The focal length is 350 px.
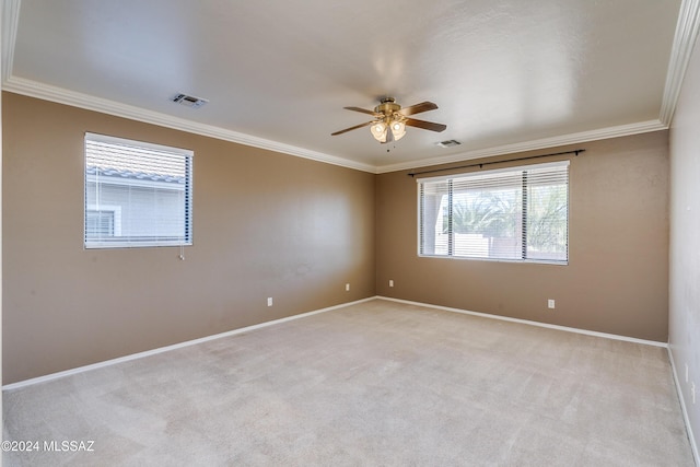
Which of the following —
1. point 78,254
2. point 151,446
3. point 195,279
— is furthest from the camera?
point 195,279

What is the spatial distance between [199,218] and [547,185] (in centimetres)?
458

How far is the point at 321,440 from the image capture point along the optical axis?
2.28m

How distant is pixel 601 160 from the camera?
4.39 meters

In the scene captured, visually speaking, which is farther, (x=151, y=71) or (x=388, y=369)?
(x=388, y=369)

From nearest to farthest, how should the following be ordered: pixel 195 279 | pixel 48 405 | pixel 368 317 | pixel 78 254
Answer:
pixel 48 405, pixel 78 254, pixel 195 279, pixel 368 317

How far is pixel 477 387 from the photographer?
2986 mm

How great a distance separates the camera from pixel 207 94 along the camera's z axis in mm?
3277

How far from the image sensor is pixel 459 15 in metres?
2.12

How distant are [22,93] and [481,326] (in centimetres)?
551

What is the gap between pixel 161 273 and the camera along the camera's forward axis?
12.8 feet

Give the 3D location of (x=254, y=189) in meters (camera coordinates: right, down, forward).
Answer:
(-1.30, -0.59, 4.79)

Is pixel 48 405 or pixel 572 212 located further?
pixel 572 212

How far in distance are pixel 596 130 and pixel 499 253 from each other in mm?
2010

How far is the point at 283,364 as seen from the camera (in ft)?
11.4

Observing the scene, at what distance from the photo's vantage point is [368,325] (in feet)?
16.1

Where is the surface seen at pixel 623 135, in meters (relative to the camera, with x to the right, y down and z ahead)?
(3.26, -1.17, 4.20)

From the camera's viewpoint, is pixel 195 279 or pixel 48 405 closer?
pixel 48 405

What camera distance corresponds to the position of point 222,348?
13.0 ft

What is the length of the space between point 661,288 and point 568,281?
0.92 m

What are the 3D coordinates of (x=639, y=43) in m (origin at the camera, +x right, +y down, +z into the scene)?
(1.95, -1.28, 2.38)

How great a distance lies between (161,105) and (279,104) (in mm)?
1209

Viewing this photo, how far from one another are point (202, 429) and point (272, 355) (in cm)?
135
